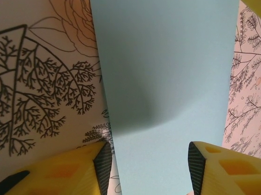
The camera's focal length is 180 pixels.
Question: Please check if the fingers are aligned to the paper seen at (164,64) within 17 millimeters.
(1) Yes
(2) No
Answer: 2

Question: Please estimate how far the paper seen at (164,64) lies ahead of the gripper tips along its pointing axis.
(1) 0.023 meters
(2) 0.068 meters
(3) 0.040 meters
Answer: 1

